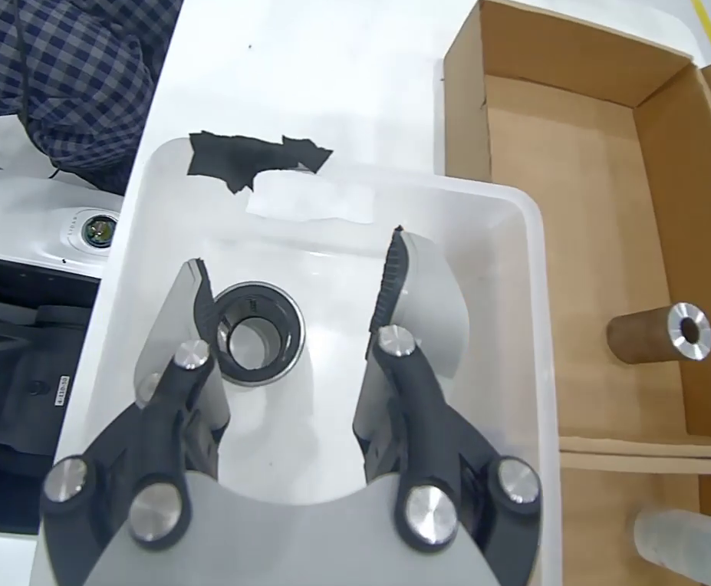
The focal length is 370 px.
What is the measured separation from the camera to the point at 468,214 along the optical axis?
0.702 feet

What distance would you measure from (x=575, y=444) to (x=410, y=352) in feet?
0.55

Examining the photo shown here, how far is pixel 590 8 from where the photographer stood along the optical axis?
40.5 centimetres

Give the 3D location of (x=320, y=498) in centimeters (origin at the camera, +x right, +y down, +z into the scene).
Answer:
(-2.3, 12.9, 23.4)

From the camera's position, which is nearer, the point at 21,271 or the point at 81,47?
the point at 81,47

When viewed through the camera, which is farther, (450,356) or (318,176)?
(318,176)

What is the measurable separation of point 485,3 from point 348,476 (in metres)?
0.36

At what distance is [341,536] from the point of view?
0.06 m

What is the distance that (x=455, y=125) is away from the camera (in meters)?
0.29

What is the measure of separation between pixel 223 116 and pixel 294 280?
0.484 ft

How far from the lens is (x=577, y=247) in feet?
1.04

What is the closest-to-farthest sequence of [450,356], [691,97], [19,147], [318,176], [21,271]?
1. [450,356]
2. [318,176]
3. [691,97]
4. [21,271]
5. [19,147]

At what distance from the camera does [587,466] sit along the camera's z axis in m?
0.20

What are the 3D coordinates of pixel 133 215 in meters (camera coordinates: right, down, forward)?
(-0.102, -0.034, 0.152)

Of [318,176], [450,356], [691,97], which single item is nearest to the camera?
[450,356]

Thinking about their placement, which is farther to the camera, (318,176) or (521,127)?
(521,127)

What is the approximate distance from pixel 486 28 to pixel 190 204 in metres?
0.28

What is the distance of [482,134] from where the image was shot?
24.9 centimetres

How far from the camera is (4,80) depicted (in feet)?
1.04

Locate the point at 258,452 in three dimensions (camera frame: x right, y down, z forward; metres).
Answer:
(-0.063, 0.101, 0.231)

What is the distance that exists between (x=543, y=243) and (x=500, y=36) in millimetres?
223

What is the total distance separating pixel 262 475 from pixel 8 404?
0.48 m

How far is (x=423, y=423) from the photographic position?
0.08m
